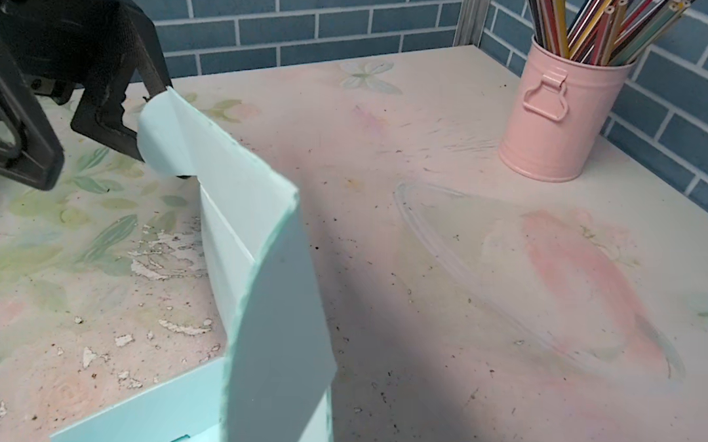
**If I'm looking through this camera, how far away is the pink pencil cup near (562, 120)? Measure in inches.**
18.1 inches

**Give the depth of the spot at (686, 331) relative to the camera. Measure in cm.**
36.4 centimeters

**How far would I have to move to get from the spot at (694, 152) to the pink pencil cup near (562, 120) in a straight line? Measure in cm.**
18.9 centimeters

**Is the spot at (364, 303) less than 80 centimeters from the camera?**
Yes

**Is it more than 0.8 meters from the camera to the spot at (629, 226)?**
No

